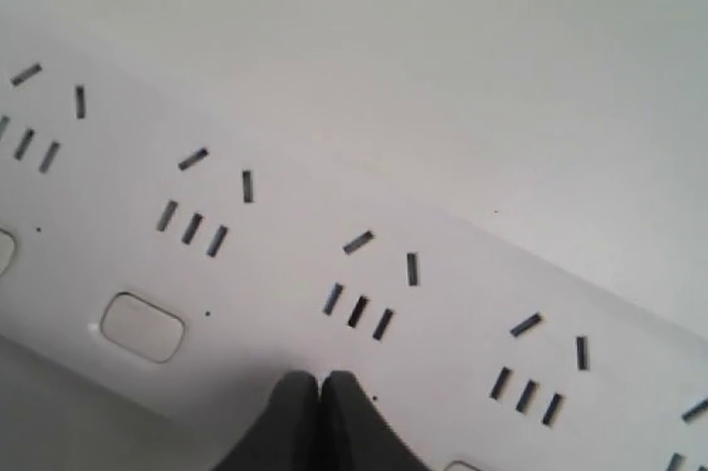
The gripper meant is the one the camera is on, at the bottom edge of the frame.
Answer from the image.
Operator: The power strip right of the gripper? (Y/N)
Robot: Y
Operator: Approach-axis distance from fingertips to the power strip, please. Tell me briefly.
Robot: 2.4 cm or so.
